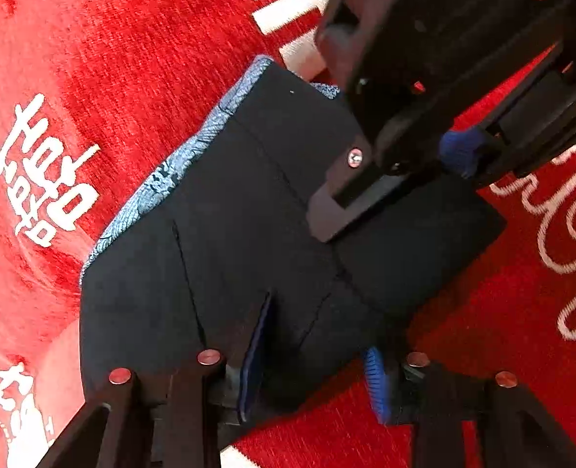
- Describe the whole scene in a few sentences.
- A dark garment with a blue patterned band along one edge lies on red fabric decorated with pale, looping designs. Dark gripper parts reach in from the upper right and from the bottom of the view. Parts of the image are blurry.
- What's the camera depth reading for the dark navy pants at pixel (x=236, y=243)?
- 15.8 cm
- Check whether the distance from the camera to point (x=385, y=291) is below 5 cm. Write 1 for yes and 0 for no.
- 0
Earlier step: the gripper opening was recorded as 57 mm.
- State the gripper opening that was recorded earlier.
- The recorded gripper opening was 57 mm.
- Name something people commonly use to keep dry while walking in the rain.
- An umbrella
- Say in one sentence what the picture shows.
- The picture shows a close-up of dark gripper parts around a dark piece of clothing on a red, pale-patterned fabric.
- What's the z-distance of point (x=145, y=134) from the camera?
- 24.2 cm
